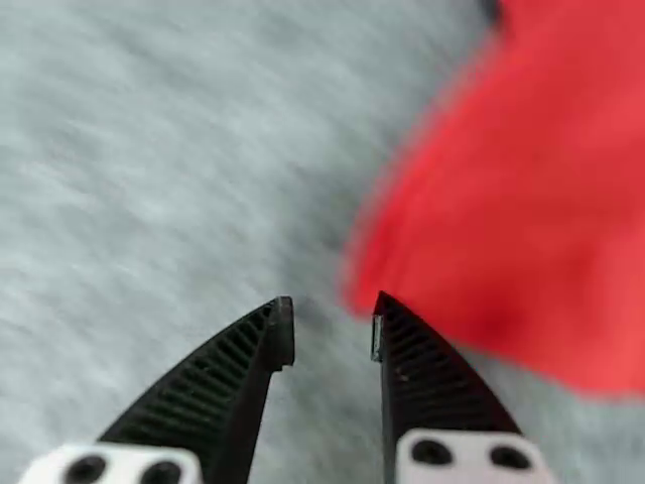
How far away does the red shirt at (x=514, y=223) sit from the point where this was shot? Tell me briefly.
Roughly 5.0 inches.

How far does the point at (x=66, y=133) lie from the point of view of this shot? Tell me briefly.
The camera is 4.8 inches from the point at (x=66, y=133).

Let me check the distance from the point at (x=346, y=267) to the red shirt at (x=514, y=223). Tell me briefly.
I'd say 1.9 inches.

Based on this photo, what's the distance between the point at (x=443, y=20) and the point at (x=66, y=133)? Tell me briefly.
That's roughly 4.1 inches.

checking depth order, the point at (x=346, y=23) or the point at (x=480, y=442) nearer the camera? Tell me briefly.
The point at (x=480, y=442) is in front.

